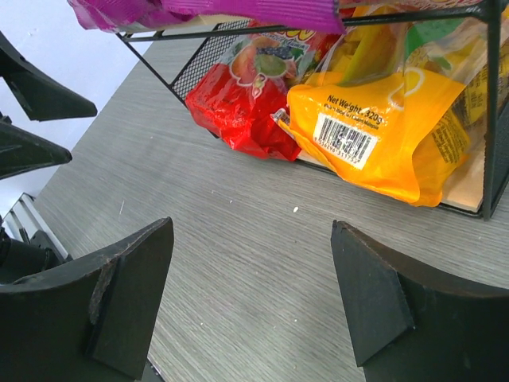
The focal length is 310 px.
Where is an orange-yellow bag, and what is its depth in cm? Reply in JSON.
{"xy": [374, 115], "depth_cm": 19.7}
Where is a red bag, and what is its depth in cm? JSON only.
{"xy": [244, 87], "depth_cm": 30.9}
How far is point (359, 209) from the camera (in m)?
0.257
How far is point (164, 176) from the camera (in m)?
0.431
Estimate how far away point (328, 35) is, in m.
0.271
